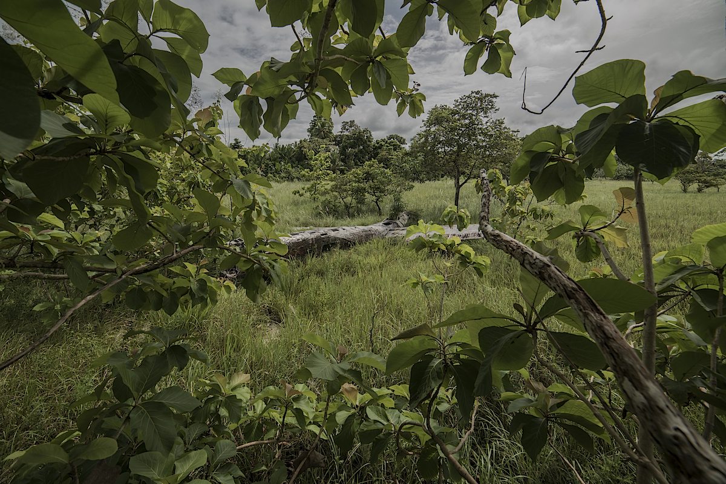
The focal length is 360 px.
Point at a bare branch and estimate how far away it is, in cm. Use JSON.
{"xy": [604, 253], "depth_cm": 137.8}
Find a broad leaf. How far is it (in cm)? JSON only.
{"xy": [656, 146], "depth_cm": 93.0}
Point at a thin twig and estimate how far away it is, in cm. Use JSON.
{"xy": [715, 360], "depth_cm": 120.4}
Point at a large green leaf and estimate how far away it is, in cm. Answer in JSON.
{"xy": [617, 295], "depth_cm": 92.5}
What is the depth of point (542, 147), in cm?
143.0
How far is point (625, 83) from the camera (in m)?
1.072
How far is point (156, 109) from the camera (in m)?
0.989
